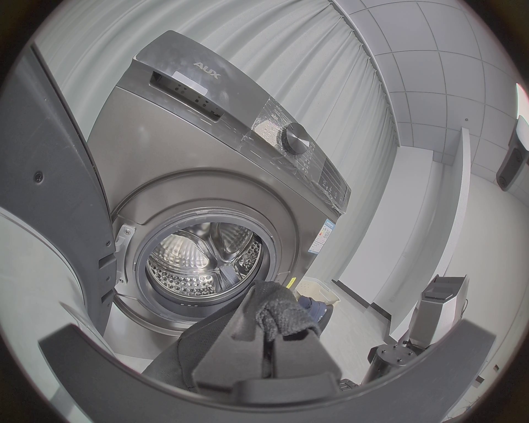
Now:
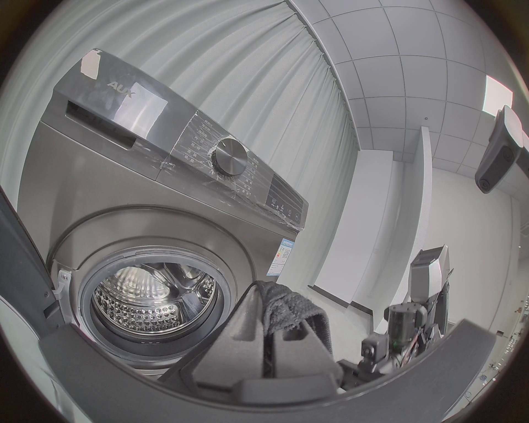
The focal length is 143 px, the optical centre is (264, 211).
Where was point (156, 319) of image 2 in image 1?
[193, 286]
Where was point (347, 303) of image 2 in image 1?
[368, 303]
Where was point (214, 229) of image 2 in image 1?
[274, 200]
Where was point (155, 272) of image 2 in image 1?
[200, 242]
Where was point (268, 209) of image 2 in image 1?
[320, 188]
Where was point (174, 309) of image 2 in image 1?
[211, 279]
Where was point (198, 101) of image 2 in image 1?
hidden
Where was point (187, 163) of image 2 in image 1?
[264, 139]
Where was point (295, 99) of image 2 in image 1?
[337, 89]
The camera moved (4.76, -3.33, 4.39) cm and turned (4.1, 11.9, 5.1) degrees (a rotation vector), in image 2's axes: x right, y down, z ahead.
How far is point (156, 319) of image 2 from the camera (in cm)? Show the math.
Same point in image 1: (193, 286)
Lens distortion: too large to triangulate
Depth ≈ 35.2 cm
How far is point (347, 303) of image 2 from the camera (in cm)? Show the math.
Same point in image 1: (368, 303)
Lens distortion: too large to triangulate
Depth ≈ 180.7 cm
